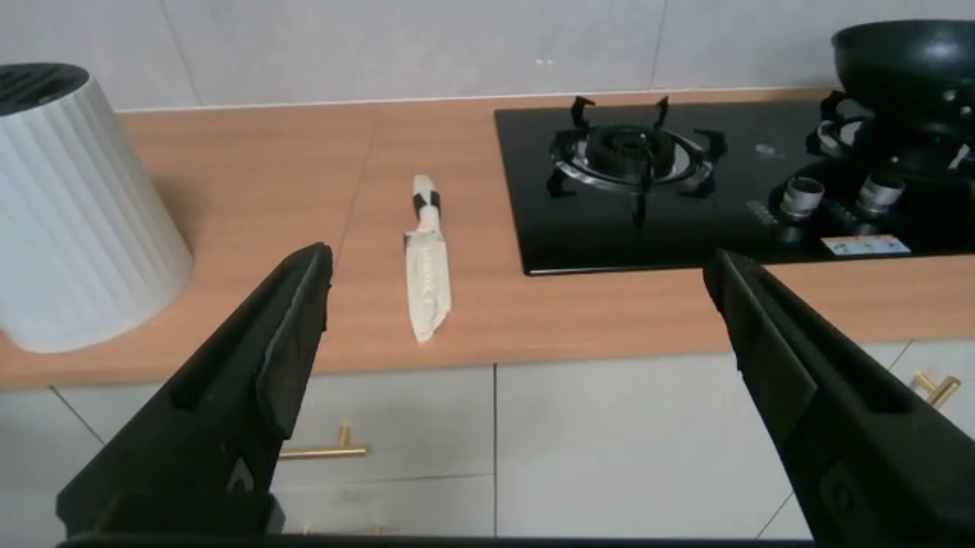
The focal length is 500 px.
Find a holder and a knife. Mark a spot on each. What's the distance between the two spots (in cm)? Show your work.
Holder: at (76, 206), depth ≈ 37.8 cm
Knife: at (430, 274), depth ≈ 45.9 cm
Difference across the image ≈ 27.0 cm
Depth difference = 45.9 − 37.8 = 8.1 cm
Total distance = √(difference across the image² + depth difference²) = √(27.0² + 8.1²) = 28.2 cm
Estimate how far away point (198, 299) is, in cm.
46.1
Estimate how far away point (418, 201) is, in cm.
53.9
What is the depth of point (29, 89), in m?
0.368
